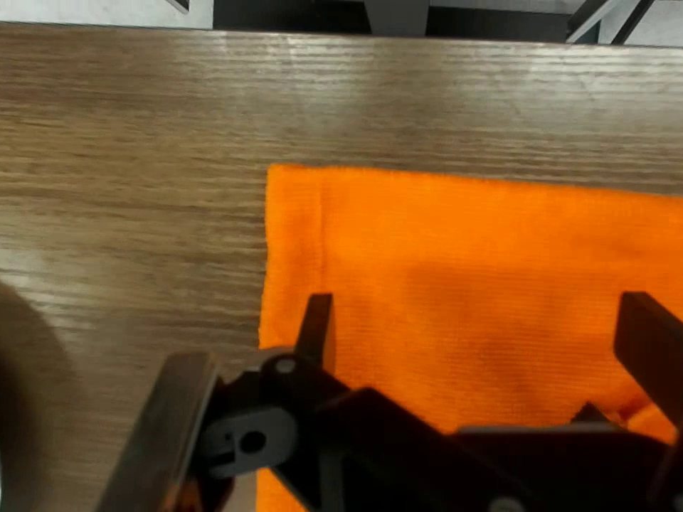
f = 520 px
Which has the larger distance to the camera, the point at 165,252 or the point at 559,116? -> The point at 165,252
Which has the larger distance to the camera, the point at 651,454 or the point at 131,265? -> The point at 131,265
What's the z-distance of the point at 366,350 from the camera? -> 0.207 metres
Depth of the point at 593,341 from the viewer? -> 0.193 metres
Quick one: depth of the point at 469,199? -> 0.194 metres
Between the point at 593,341 and the point at 469,199, how far is it? -> 0.073 metres
